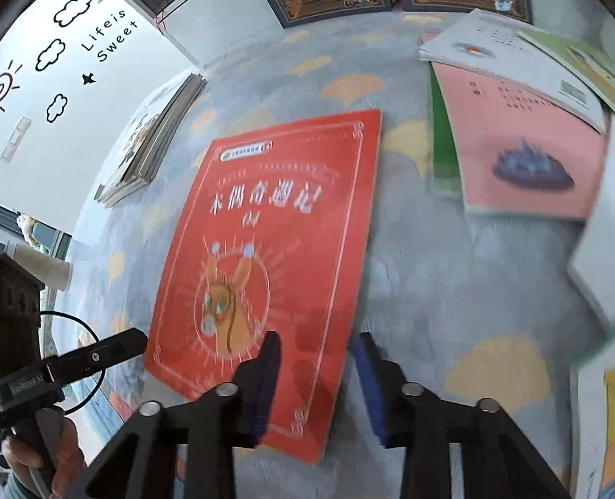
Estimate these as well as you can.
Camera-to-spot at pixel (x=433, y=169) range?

0.13 m

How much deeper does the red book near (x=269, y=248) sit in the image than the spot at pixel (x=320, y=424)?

0.05 m

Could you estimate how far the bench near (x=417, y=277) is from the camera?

0.12 m

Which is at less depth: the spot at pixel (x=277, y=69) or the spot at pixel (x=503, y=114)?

the spot at pixel (x=503, y=114)

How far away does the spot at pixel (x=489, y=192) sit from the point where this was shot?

0.11 m

